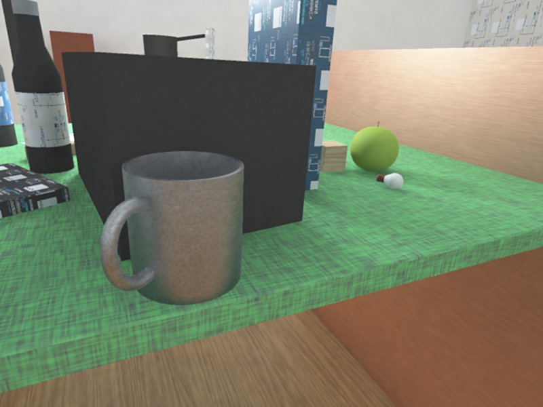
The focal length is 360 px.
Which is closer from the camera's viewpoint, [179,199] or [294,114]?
[179,199]

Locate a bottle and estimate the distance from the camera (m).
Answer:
[39,95], 0.498 m

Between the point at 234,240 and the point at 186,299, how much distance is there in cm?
5.5

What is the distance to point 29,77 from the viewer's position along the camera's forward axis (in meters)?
0.486

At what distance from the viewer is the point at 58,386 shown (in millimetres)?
1035

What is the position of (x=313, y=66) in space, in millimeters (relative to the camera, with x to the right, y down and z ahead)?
(42, -137, 359)

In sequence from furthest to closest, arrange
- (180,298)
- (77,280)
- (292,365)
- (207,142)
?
(292,365)
(207,142)
(77,280)
(180,298)

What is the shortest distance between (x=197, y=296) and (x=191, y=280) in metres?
0.015

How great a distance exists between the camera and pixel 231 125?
33.0 cm

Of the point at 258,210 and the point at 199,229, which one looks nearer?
the point at 199,229

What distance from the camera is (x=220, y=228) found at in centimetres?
25.5

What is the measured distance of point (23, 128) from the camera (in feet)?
1.691

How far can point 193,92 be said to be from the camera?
30.2cm

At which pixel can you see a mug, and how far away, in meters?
(178,226), 0.241 meters

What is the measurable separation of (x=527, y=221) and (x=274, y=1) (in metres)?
0.440

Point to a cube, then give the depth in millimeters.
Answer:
(333, 157), 619 millimeters

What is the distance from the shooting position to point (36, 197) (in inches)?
16.08

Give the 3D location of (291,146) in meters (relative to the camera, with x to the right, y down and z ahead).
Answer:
(0.021, -0.059, 0.376)

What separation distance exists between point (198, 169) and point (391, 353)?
94.2cm

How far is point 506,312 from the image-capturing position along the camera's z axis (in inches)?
28.00

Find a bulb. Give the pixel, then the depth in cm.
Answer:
[391, 180], 54.0 cm
